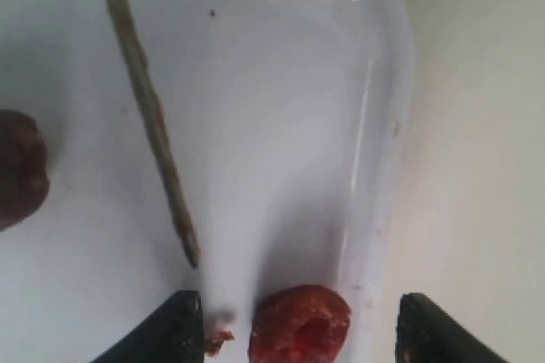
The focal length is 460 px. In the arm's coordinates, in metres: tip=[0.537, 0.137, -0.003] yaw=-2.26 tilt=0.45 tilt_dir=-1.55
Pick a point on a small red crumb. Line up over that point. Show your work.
Small red crumb: pixel (218, 340)
Going straight down, the gripper lands at: (299, 321)
Gap right in the image ~ -0.019 m
Gap up in the image ~ -0.009 m
Image right, in the arm's axes = (cos(yaw), sin(yaw)) = (cos(-2.26), sin(-2.26)) = (-0.636, -0.772)
Image up, in the arm's axes = (-sin(yaw), cos(yaw)) = (0.772, -0.636)
Move = gap right * image right + gap up * image up = -0.019 * (-0.636, -0.772) + (-0.009) * (0.772, -0.636) = (0.005, 0.020) m
Target = tip + move = (0.537, 0.137) + (0.005, 0.020) = (0.542, 0.157) m
Length of the move = sqrt(0.005**2 + 0.020**2) = 0.021 m
Lined up to begin with (within 0.02 m)? 0.021 >= 0.02, so no
